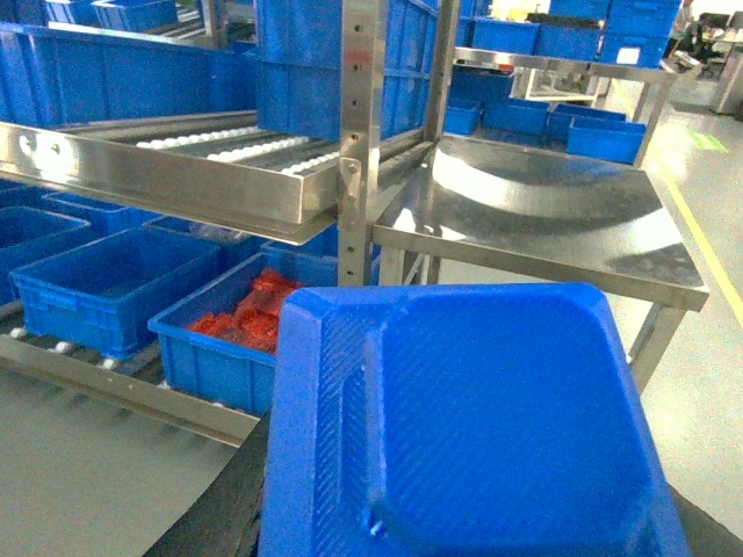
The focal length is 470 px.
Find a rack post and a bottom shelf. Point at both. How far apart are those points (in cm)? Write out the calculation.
Rack post: pixel (356, 140), depth: about 73.1 cm
Bottom shelf: pixel (128, 388), depth: about 107.0 cm
Offset in the image plane: about 70.9 cm
Depth offset = 107.0 - 73.1 = 33.9 cm
Total distance = sqrt(offset in the image plane^2 + depth offset^2) = sqrt(70.9^2 + 33.9^2) = 78.6 cm
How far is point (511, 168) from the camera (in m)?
1.16
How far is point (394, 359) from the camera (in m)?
0.07
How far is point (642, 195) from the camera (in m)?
1.07
